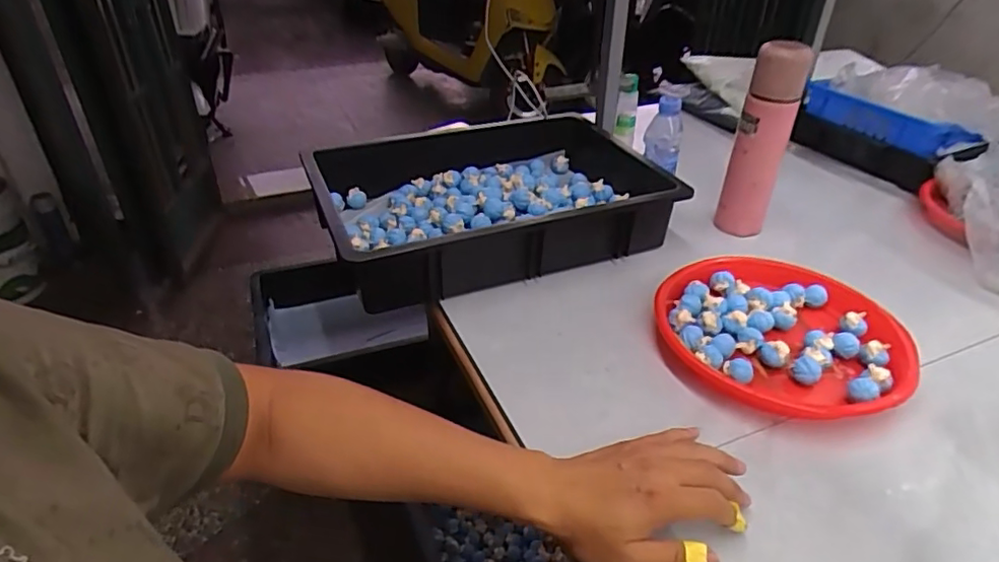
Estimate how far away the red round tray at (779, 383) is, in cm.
65.0
